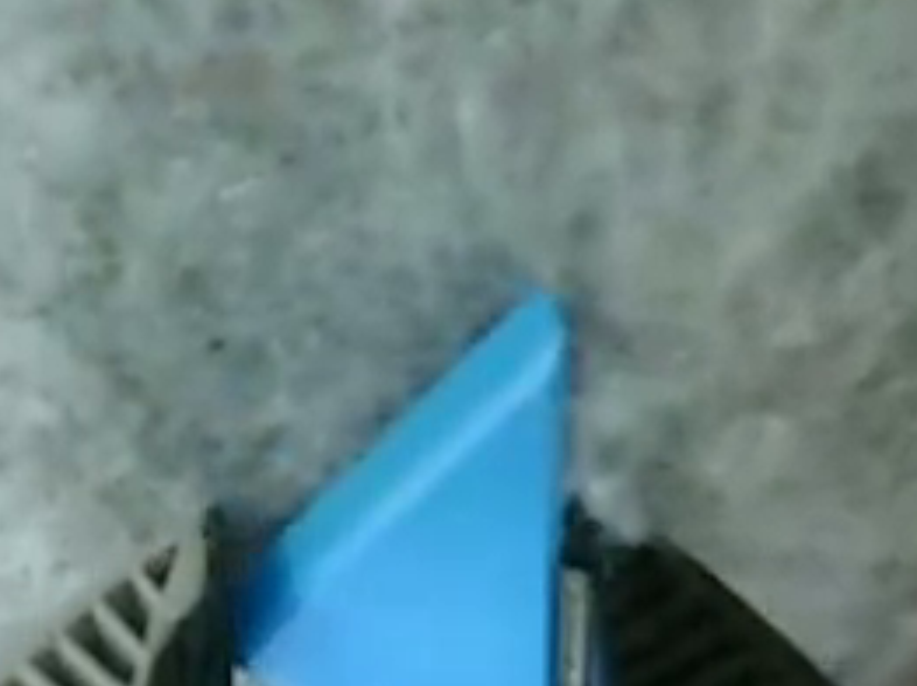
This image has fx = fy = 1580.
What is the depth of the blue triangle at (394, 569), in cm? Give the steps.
Physical size ≈ 2.3 cm
Opposite edges: (251, 565), (559, 574)
Apparent size = √((559 - 251)² + (574 - 565)²) = 308 px
Depth = focal length × physical size / apparent size = 1580 × 2.3 / 308 = 11.8 cm
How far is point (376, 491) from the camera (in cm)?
10.7
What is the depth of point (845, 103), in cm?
9.8
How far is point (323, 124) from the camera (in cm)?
10.0
